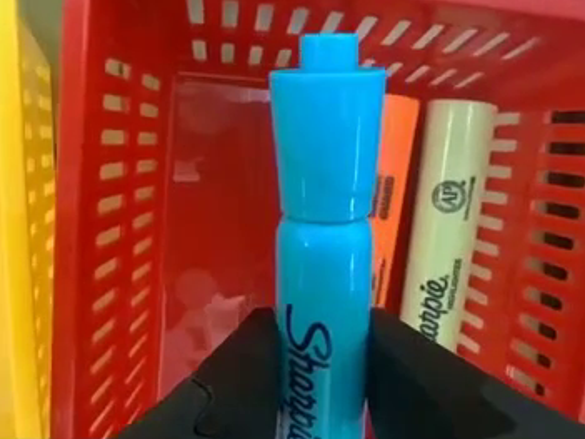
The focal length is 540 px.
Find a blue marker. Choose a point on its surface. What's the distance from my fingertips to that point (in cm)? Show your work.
Where the fingertips would meet: pixel (317, 326), depth ≈ 10.9 cm
Blue marker: pixel (322, 264), depth ≈ 8.6 cm
Ahead = object depth - fingertip depth = 8.6 - 10.9 = -2.3 cm
Right of the fingertips ≈ -0.1 cm
Down from the fingertips ≈ -1.4 cm
Total distance = √(ahead² + right² + down²) = √((-2.3)² + (-0.1)² + (-1.4)²) = 2.7 cm
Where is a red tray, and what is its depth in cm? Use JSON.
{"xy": [565, 80], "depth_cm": 12.1}
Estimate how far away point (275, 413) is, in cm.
8.9
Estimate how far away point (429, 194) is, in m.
0.14
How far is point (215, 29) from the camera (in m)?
0.12
